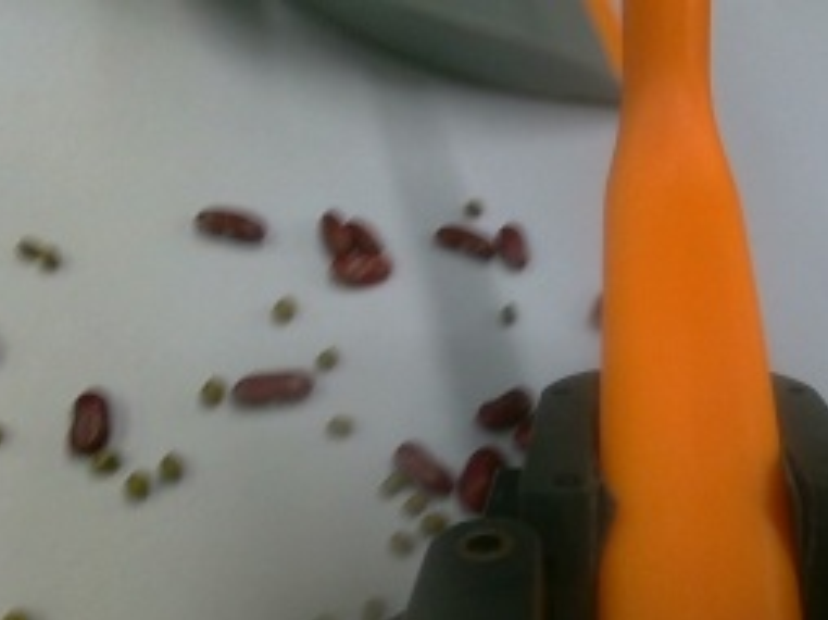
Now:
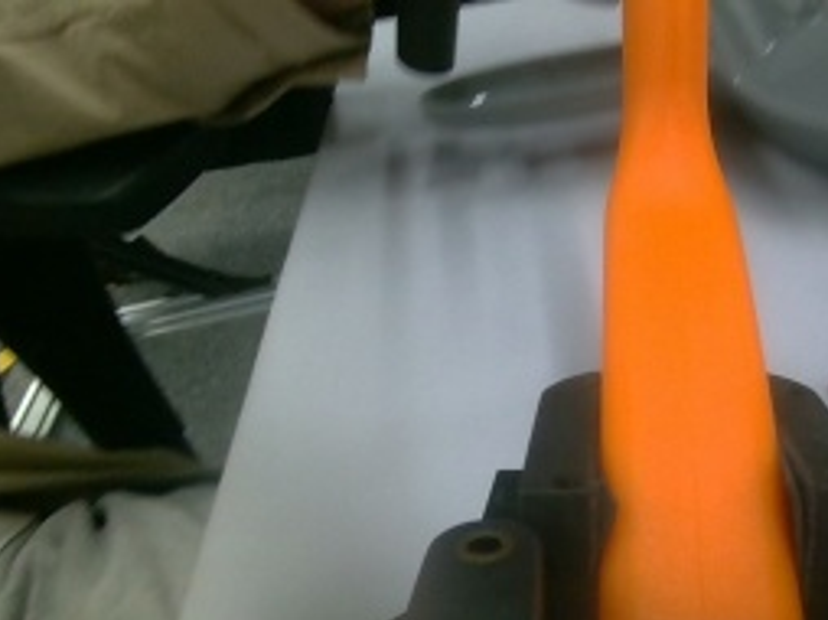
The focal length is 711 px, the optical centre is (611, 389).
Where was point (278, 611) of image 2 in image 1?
out of view
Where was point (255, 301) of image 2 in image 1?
out of view
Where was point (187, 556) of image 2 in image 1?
out of view
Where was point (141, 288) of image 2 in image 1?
out of view
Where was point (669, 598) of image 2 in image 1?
moved
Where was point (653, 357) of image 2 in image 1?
moved
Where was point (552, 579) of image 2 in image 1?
on the gripper
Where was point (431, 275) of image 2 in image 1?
out of view
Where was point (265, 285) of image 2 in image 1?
out of view
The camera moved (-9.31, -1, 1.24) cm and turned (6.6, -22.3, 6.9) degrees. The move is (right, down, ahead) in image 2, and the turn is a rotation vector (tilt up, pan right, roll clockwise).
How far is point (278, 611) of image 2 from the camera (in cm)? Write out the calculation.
In image 1: out of view, so can't triangulate
Depth by eye ≈ 17.8 cm
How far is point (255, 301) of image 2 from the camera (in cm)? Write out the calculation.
In image 1: out of view, so can't triangulate
Depth by eye ≈ 131.1 cm
